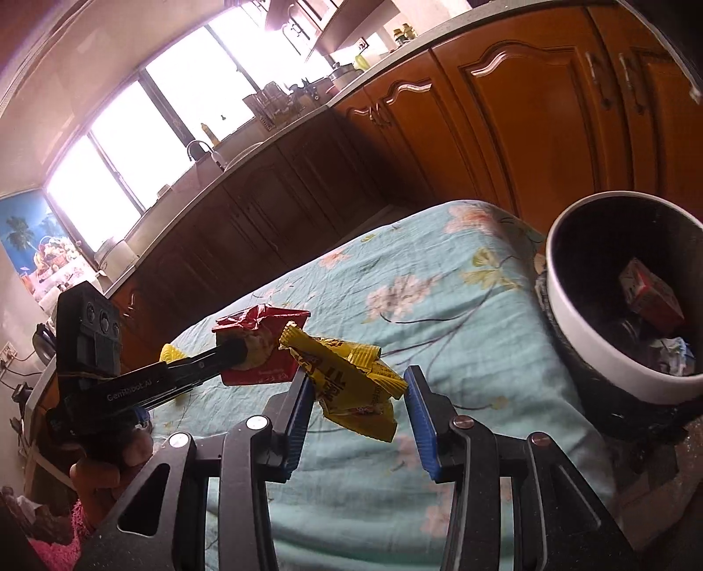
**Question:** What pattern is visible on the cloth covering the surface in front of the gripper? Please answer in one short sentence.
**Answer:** The cloth has a pattern of flowers, leaves and branches.

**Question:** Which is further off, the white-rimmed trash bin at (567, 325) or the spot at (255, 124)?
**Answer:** the spot at (255, 124)

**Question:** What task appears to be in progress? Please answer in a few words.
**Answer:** Clearing away discarded packaging

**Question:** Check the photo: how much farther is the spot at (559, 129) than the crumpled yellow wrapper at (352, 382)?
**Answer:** 23.8 cm

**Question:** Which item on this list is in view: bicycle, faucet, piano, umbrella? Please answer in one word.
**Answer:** Faucet

